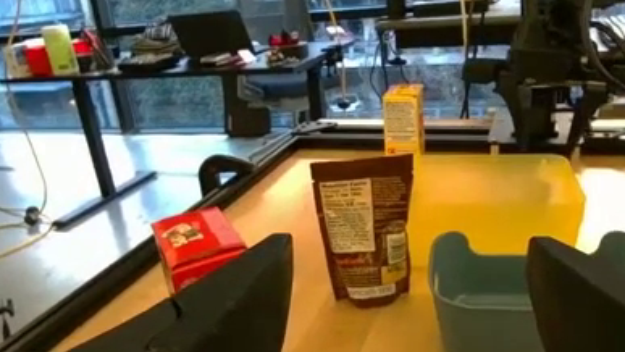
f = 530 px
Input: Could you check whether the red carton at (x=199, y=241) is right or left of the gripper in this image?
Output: left
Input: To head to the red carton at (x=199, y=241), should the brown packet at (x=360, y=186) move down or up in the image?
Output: down
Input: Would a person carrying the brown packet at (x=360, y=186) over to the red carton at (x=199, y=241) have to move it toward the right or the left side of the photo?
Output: left
